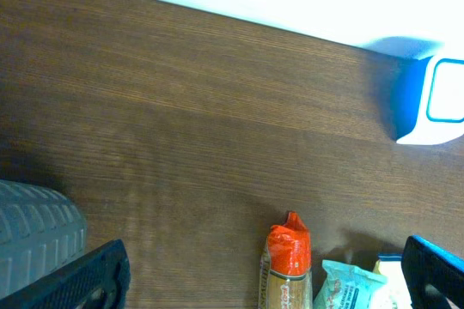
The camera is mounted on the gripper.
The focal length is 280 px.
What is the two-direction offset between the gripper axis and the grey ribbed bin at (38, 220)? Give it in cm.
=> left 19.2 / down 7.9
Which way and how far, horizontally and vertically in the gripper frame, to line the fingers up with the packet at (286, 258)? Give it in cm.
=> right 2.3 / down 18.5
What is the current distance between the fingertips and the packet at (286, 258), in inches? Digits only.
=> 10.0
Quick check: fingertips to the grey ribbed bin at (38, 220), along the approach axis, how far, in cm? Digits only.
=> 11.2
